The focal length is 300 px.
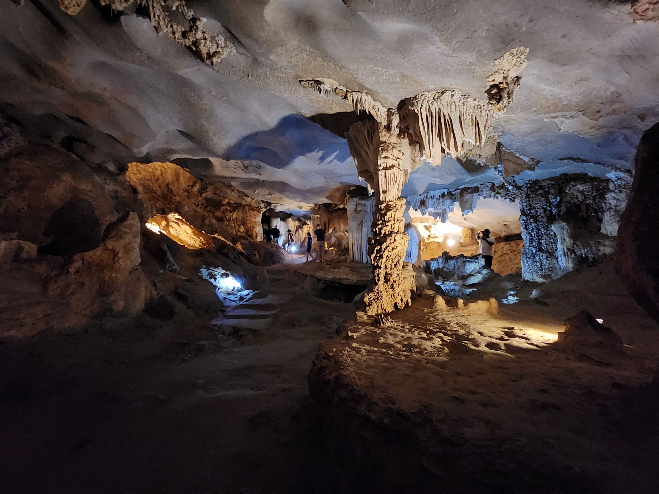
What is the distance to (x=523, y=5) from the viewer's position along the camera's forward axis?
3531 millimetres

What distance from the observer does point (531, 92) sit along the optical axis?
5344 mm

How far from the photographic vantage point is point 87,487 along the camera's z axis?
2.55 metres

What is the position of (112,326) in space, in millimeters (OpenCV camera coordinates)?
(-4030, 1482, 5629)

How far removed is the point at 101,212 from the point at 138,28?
3972mm

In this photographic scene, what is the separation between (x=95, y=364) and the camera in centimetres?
476

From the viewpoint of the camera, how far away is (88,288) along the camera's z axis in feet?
18.1

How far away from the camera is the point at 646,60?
424 centimetres

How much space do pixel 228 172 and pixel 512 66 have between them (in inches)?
352

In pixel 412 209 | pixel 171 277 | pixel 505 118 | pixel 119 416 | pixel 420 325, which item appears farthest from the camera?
pixel 412 209

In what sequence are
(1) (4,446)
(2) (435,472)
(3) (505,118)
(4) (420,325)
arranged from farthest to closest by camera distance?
(3) (505,118)
(4) (420,325)
(1) (4,446)
(2) (435,472)

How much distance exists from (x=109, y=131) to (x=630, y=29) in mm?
9761

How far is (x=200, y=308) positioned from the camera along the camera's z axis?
8.02 m

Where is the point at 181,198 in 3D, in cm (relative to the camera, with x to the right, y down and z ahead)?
(-716, -233, 1460)

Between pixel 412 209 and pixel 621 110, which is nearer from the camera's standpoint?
pixel 621 110

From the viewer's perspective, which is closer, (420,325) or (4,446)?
(4,446)

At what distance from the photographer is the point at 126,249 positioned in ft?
20.4

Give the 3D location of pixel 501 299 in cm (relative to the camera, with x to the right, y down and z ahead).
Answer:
(665, 202, 1168)

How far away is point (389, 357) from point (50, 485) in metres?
3.31

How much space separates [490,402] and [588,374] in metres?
1.24

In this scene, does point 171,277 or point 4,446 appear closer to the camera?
point 4,446

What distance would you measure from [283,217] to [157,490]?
2287cm

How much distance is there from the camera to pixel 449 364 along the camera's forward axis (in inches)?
135
